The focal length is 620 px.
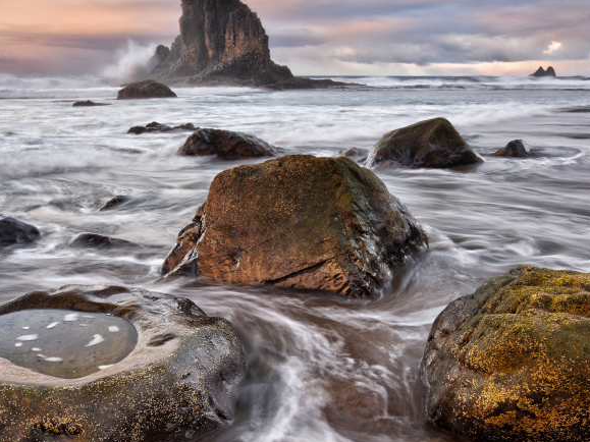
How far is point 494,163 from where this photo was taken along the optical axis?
10.8 metres

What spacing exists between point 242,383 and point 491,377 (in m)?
1.28

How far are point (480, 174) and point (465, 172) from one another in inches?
9.9

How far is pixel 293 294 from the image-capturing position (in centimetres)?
432

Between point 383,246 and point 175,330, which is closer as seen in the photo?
point 175,330

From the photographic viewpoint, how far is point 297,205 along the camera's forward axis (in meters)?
4.53

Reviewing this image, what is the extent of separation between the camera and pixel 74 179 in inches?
383

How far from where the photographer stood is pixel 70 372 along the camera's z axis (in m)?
2.63

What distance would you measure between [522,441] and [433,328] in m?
1.02

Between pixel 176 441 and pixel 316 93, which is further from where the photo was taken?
pixel 316 93

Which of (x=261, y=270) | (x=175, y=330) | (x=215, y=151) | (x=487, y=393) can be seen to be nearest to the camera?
(x=487, y=393)

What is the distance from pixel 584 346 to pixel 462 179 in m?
7.09

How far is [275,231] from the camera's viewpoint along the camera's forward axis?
4.57 metres

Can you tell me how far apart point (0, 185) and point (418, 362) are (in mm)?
7763

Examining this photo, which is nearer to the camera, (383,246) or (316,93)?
(383,246)

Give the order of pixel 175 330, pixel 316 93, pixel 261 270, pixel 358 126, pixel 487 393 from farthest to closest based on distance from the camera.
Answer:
pixel 316 93
pixel 358 126
pixel 261 270
pixel 175 330
pixel 487 393

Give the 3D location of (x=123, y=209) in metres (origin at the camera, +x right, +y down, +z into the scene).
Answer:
(-2.13, -0.14, 7.70)

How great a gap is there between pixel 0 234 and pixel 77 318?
3.22 meters

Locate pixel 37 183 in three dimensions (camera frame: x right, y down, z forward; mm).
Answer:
(-3886, -550, 9348)

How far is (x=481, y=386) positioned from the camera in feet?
8.37

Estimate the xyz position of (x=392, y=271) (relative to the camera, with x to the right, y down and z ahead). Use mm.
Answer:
(758, 395, 4751)

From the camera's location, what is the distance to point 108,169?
35.2 ft

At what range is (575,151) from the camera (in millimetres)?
12634
